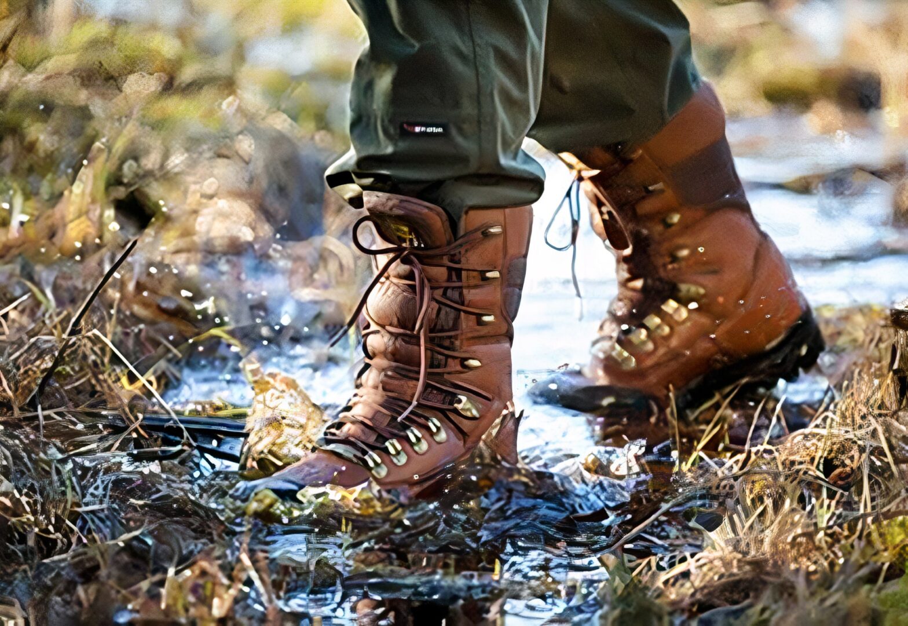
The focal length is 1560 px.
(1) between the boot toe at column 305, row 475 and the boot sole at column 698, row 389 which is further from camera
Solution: The boot sole is further away.
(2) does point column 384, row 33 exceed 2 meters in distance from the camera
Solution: No.
